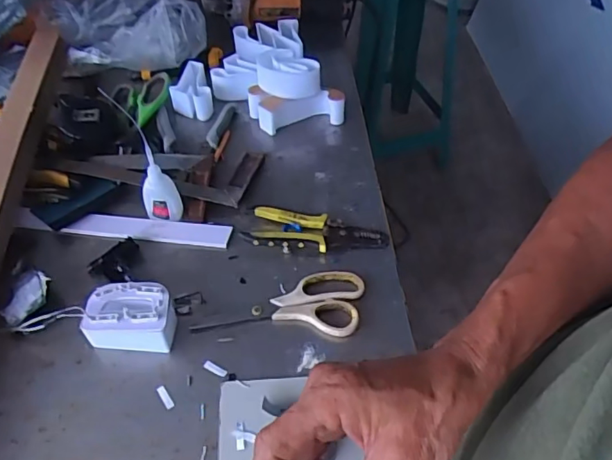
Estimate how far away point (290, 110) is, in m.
0.76
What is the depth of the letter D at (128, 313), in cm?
54.7
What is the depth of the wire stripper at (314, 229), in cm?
64.2
